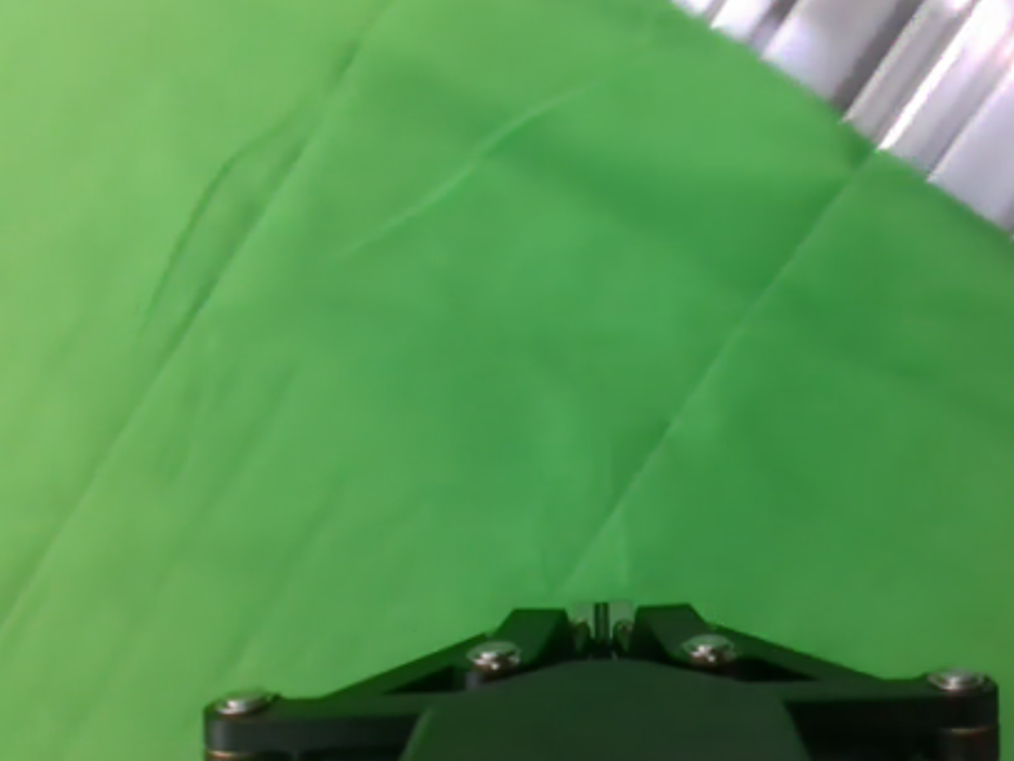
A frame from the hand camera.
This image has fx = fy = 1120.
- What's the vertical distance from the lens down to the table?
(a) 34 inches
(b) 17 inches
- (b) 17 inches
